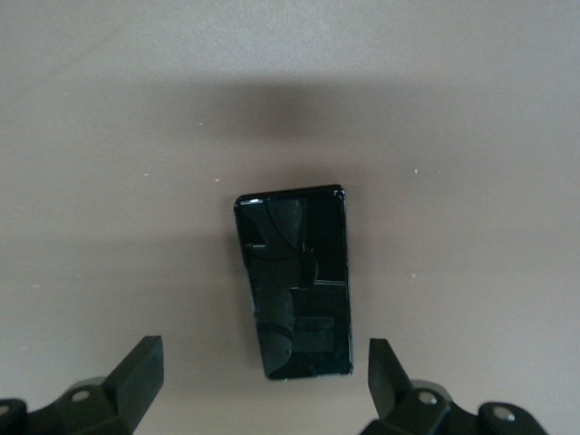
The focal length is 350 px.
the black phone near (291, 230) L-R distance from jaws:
right 1.1 centimetres
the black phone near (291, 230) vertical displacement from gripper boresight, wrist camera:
up 4.5 centimetres
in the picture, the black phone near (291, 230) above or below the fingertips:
above
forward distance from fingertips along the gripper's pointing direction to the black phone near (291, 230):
6.9 centimetres
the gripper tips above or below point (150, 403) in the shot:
above
